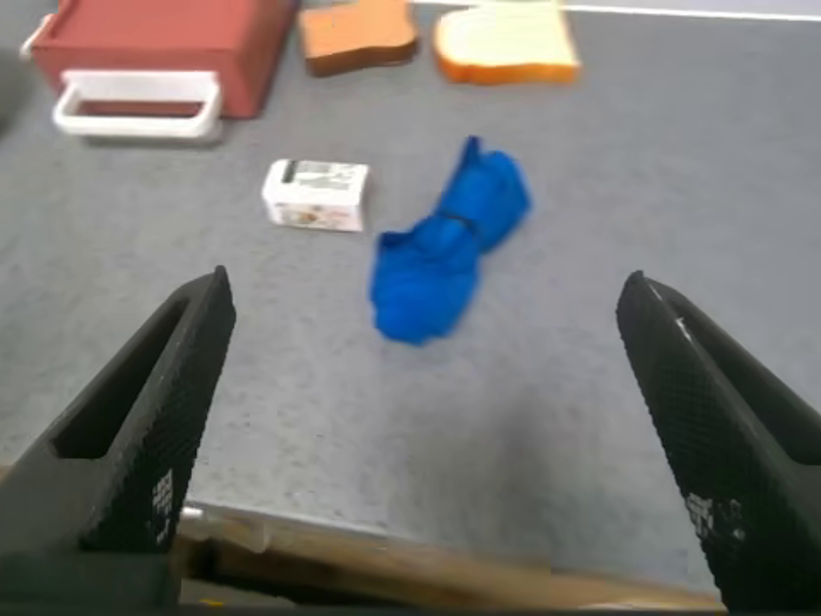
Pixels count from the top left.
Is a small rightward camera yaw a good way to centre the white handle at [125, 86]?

no

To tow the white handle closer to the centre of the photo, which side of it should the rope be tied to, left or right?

right

